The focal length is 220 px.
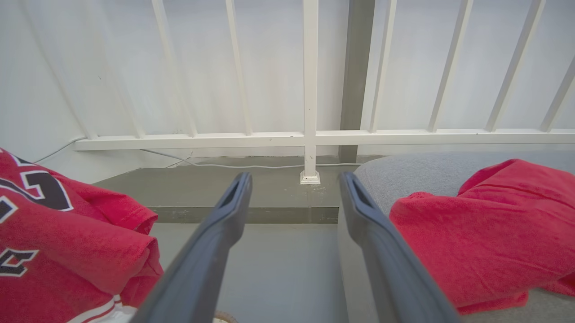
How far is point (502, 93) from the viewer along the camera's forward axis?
61.7cm

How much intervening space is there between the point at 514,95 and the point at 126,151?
1584 mm

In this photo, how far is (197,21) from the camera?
0.78 metres

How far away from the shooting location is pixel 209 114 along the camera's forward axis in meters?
0.95

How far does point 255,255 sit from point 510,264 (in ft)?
1.88

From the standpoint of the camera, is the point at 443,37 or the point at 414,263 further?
the point at 443,37

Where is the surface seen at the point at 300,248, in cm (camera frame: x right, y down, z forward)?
(3.9, 25.5, 64.2)

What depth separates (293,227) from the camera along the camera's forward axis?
708 mm

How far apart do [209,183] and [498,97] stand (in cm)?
97.9

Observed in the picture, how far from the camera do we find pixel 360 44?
2.413 ft

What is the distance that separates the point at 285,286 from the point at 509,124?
1.10 meters

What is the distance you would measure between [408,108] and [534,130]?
39.0 cm

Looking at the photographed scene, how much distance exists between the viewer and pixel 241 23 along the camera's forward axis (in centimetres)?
77.3

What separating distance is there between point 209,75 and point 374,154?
0.76 meters

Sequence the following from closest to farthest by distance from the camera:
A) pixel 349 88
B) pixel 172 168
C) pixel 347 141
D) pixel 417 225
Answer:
pixel 417 225, pixel 347 141, pixel 349 88, pixel 172 168

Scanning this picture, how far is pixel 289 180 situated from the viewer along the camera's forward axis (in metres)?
0.81

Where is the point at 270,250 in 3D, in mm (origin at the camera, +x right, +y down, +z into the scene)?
(-50, 262, 639)

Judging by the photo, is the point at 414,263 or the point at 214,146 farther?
the point at 214,146

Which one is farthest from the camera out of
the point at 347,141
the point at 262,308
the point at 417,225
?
the point at 347,141

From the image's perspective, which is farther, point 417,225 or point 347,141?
point 347,141

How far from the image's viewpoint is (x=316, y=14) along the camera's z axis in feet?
1.78

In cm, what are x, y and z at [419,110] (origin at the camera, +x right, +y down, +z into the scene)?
(54.0, -20.8, 89.2)

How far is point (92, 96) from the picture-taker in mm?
753
